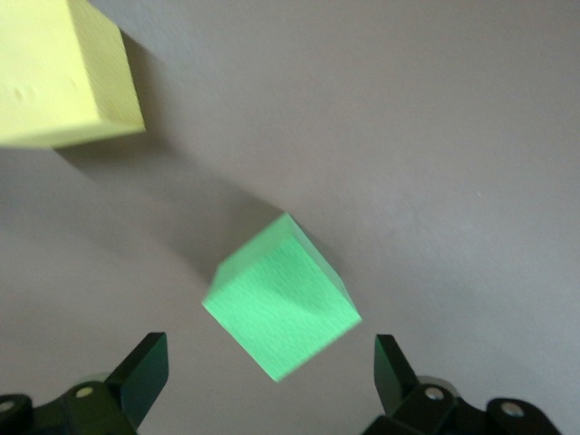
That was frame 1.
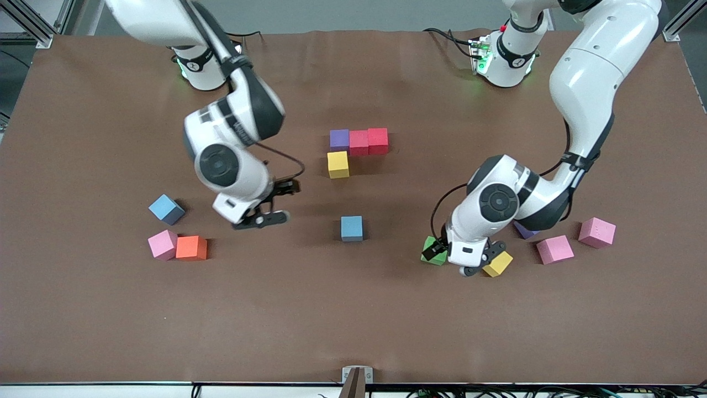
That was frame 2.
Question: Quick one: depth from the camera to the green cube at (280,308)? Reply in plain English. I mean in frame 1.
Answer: The estimated depth of the green cube at (280,308) from the camera is 18.3 cm.

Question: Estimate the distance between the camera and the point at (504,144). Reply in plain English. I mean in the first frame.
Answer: Looking through the camera, the point at (504,144) is about 23.5 cm away.

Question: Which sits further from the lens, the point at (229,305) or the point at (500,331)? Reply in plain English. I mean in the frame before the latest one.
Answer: Of the point at (500,331) and the point at (229,305), the one with the larger depth is the point at (500,331).

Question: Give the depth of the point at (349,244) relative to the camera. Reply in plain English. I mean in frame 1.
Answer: By my estimate, the point at (349,244) is 24.3 cm from the camera.

